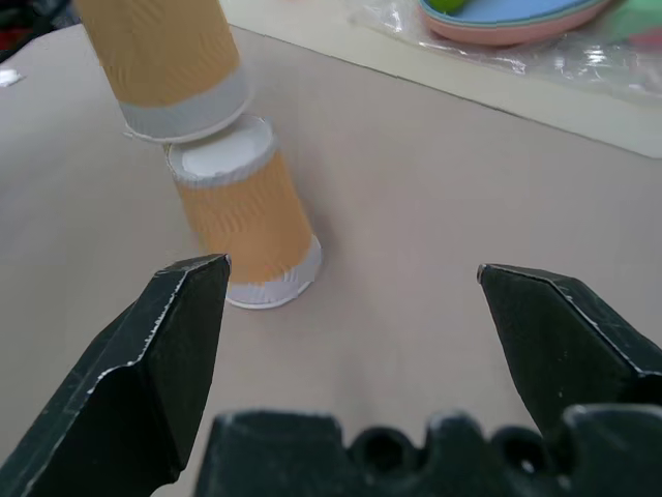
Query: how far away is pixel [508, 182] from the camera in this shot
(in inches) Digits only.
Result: 11.0
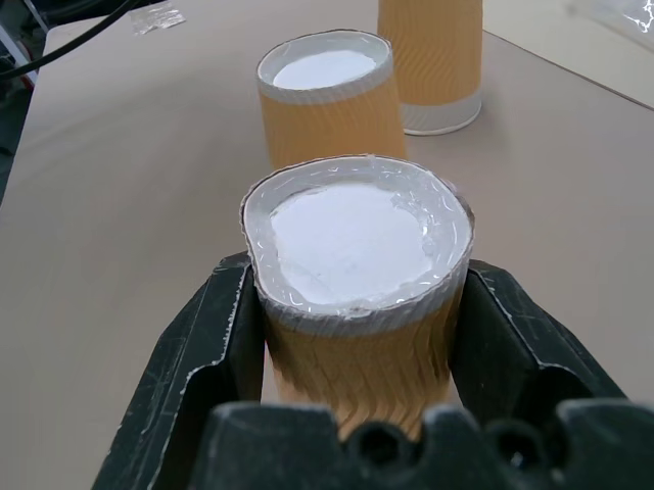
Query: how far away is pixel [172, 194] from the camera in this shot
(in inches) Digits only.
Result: 10.4
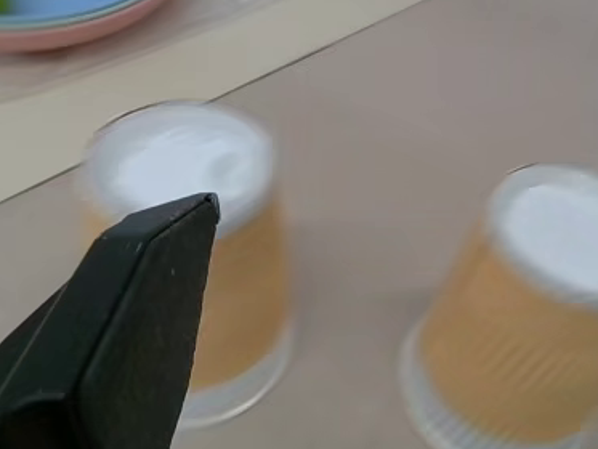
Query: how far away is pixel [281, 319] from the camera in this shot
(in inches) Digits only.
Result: 9.1
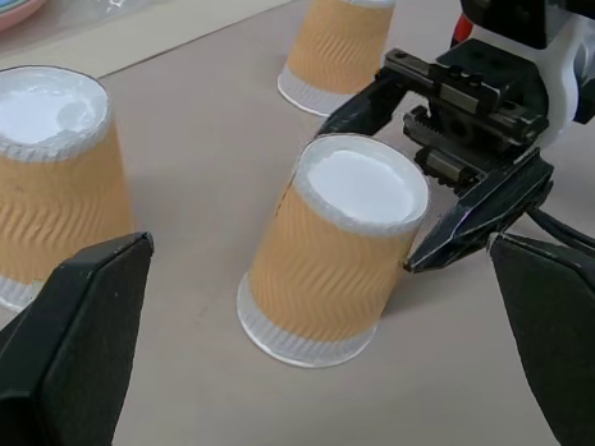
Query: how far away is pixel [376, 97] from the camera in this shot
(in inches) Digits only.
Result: 9.6
